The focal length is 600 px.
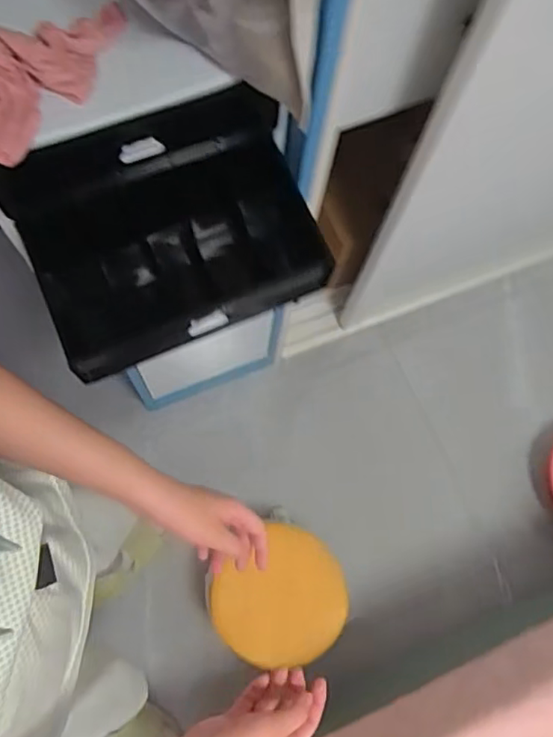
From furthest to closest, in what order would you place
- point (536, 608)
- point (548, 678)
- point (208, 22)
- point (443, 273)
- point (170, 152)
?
point (443, 273) > point (536, 608) > point (548, 678) > point (170, 152) > point (208, 22)

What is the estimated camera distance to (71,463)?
445 mm

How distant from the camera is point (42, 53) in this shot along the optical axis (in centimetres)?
56.7

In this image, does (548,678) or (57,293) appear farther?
(548,678)

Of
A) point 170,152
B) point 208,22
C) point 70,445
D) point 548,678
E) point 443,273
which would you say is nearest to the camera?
point 70,445

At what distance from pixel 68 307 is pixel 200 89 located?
0.911ft

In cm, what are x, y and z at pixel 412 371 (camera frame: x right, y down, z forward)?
(34.1, 1.3, 153.9)

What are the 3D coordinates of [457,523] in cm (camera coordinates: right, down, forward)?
(42.4, 37.0, 142.3)

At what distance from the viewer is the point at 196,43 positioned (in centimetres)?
59.6

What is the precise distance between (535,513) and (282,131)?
3.524 ft

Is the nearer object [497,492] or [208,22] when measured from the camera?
[208,22]

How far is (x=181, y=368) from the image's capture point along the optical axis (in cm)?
131.4

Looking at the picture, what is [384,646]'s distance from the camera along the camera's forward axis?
1.372 metres

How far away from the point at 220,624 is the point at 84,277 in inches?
30.20

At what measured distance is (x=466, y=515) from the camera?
1.423 m

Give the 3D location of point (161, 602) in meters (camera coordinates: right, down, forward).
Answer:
(-0.246, 0.496, 1.230)

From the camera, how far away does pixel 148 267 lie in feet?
2.405

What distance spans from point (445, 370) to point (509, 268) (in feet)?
1.038

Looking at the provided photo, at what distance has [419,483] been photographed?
146.8cm

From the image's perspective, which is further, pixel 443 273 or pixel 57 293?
pixel 443 273

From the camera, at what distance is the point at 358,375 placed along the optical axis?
149.7 cm

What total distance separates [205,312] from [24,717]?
1.387 ft

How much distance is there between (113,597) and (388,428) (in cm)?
75.4
